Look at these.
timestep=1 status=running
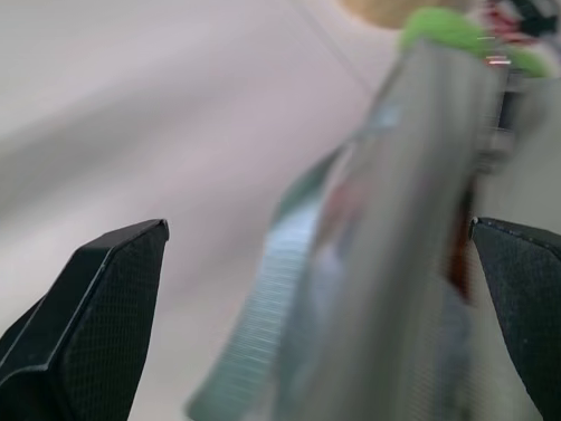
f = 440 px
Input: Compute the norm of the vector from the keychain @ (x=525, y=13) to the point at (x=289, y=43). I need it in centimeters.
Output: About 22.1cm
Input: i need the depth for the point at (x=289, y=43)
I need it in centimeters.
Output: About 36.2cm
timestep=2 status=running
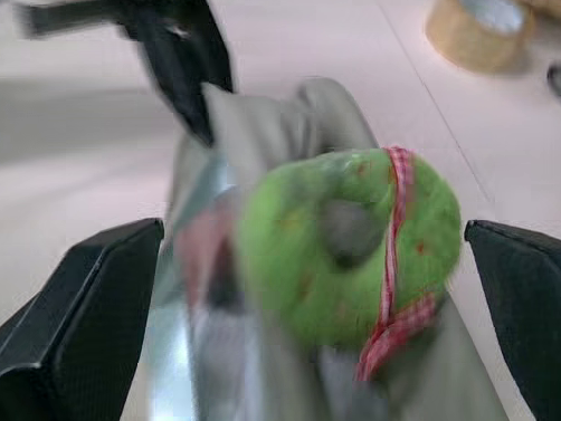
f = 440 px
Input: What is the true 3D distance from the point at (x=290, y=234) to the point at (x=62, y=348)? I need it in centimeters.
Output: About 6.4cm
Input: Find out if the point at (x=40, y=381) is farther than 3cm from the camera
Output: Yes
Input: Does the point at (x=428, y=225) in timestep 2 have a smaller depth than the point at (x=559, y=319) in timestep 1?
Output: No
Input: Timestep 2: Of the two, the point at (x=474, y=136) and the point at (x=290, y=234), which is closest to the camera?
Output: The point at (x=290, y=234)
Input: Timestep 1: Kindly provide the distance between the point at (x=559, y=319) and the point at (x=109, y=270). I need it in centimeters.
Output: About 7.3cm
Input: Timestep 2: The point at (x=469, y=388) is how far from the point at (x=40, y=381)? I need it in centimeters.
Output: About 10.8cm
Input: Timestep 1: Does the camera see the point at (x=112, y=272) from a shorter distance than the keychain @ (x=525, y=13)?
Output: Yes
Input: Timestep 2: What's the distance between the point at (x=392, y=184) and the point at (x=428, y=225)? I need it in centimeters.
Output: About 1.6cm
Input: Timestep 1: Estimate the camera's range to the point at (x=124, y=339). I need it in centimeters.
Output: About 7.5cm
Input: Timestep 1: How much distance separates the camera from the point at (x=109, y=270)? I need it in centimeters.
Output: About 7.1cm
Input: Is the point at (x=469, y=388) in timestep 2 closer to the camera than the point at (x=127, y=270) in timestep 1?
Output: No
